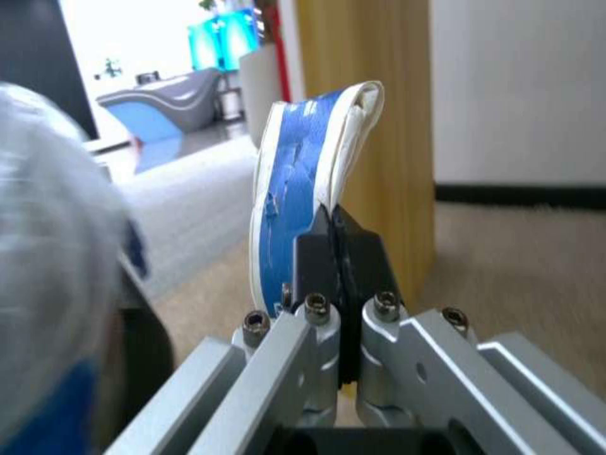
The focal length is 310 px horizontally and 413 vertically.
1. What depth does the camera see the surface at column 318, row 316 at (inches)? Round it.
3
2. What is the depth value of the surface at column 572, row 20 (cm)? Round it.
67
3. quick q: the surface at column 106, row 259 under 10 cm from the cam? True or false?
False.
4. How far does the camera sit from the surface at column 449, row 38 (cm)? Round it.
82
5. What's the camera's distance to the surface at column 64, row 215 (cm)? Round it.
23
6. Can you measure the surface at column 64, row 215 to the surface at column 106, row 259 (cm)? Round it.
4
